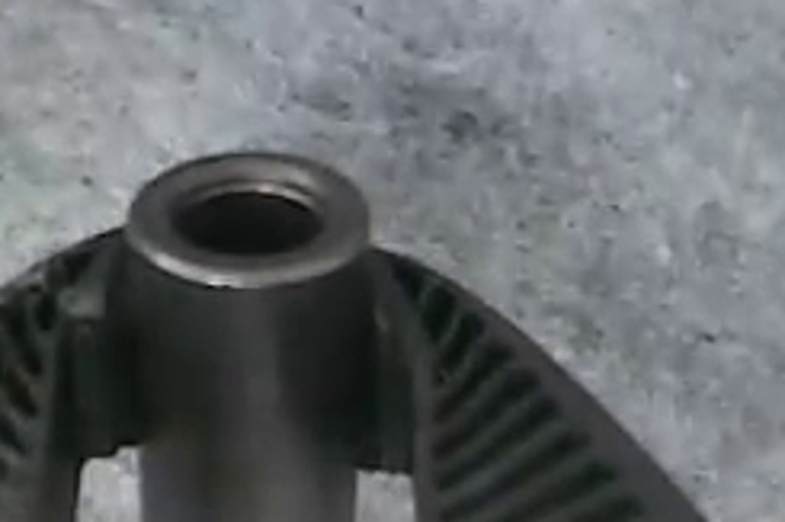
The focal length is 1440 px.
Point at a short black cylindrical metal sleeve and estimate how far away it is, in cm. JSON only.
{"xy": [241, 289], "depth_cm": 11.0}
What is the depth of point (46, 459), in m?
0.100
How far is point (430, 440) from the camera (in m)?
0.105
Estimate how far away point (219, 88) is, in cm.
15.4
